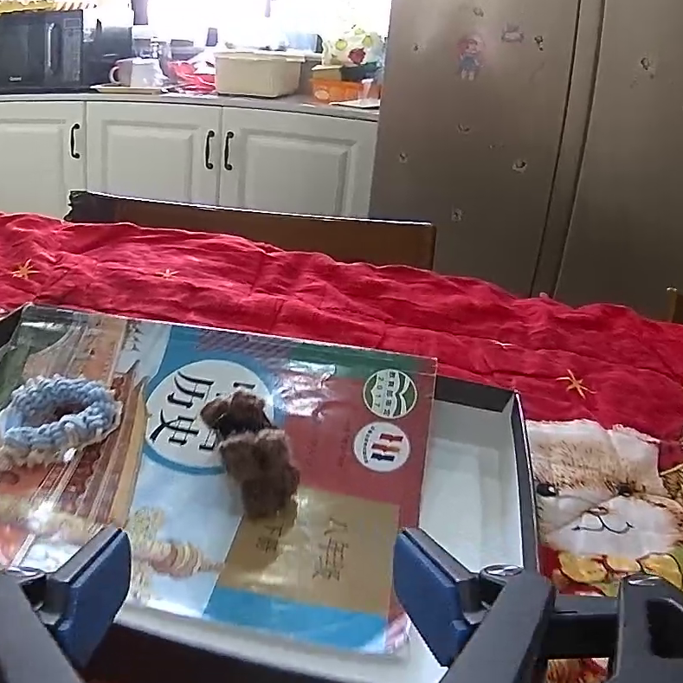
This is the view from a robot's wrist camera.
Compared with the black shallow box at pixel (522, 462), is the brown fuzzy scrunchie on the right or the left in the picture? Left
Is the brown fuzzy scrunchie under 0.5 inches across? No
